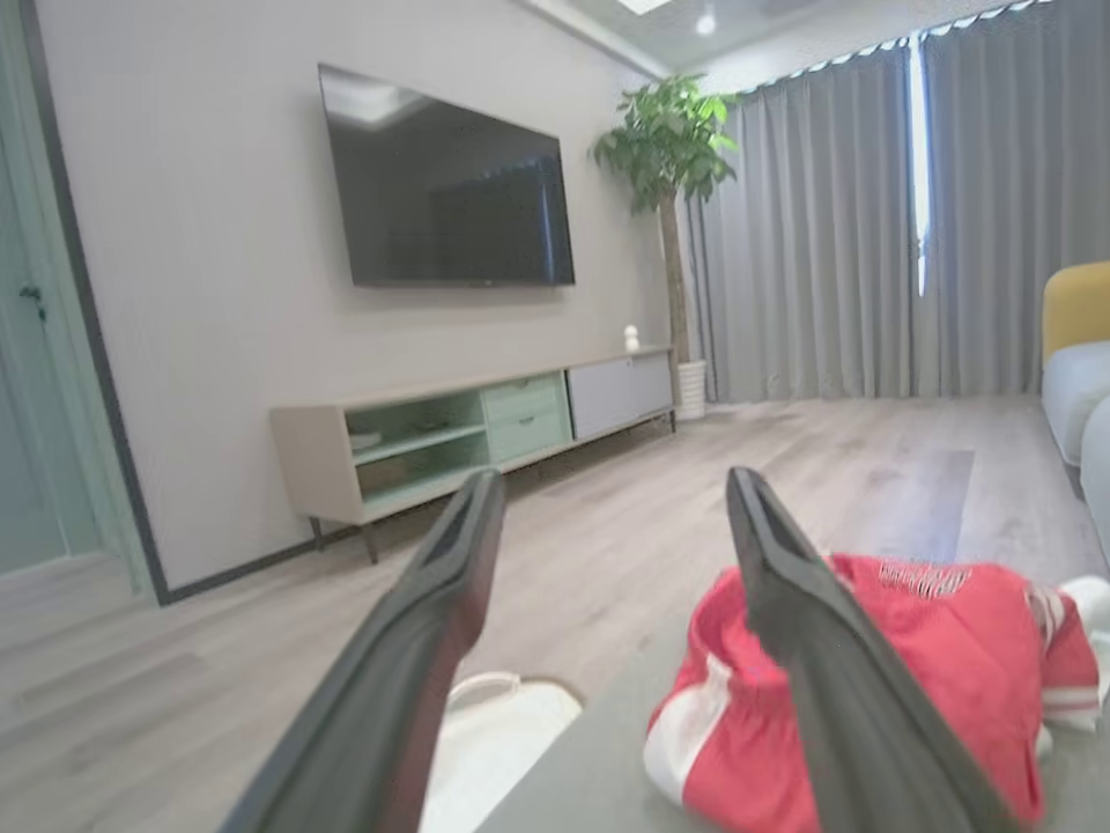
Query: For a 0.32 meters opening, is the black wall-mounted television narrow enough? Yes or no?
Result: No
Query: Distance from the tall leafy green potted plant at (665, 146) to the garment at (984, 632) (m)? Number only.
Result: 3.28
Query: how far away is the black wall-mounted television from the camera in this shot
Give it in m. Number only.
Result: 2.23
